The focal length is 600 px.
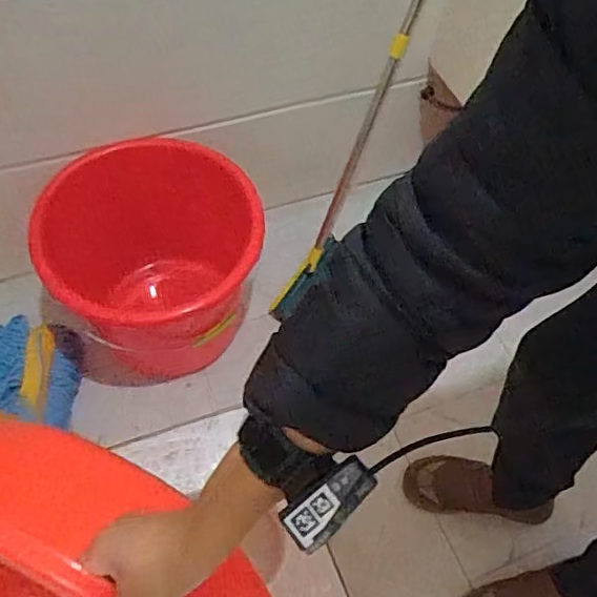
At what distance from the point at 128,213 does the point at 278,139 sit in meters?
0.330

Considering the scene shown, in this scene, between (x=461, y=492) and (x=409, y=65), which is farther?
(x=409, y=65)

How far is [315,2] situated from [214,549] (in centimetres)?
92.7

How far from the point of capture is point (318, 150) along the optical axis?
1.267 m

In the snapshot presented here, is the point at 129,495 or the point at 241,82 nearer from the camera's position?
the point at 129,495

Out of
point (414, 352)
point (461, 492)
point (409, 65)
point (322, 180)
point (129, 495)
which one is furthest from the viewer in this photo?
point (322, 180)

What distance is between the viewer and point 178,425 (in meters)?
1.109

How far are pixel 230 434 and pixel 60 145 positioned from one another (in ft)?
1.996

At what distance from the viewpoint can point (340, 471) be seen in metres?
0.415

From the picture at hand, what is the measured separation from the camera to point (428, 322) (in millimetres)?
392

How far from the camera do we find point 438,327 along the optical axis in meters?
0.395

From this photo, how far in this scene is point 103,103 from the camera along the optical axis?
1044 millimetres

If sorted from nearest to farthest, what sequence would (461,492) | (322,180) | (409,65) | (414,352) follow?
(414,352), (461,492), (409,65), (322,180)

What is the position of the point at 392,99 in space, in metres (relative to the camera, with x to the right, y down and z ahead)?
(0.194, -0.410, 1.231)

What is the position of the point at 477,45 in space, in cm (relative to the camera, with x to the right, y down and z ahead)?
(36.3, -51.2, 121.0)

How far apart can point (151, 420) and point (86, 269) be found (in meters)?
0.324

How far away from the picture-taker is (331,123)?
47.82 inches

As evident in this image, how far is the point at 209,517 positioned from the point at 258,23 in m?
0.883

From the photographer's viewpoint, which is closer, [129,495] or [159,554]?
[159,554]

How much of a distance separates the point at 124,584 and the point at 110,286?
854mm

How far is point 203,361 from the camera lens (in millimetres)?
1166

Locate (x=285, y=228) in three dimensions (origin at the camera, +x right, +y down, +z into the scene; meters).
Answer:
(-0.029, -0.157, 1.339)

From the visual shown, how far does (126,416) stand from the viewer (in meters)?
1.089
